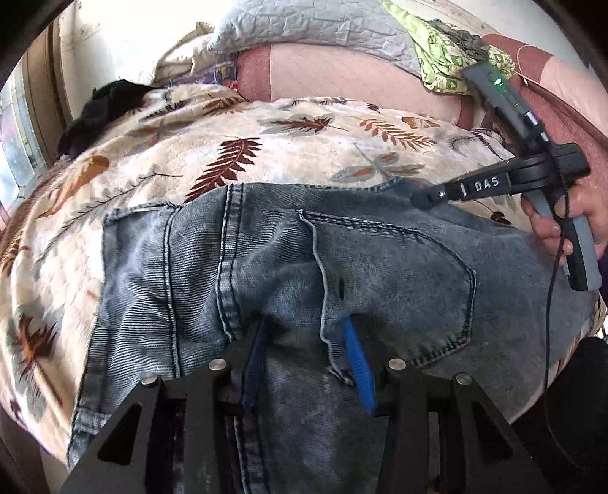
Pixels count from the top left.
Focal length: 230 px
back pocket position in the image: (394, 285)
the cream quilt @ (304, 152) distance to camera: 29.3 centimeters
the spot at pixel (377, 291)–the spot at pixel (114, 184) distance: 34.1 centimeters
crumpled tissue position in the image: not found
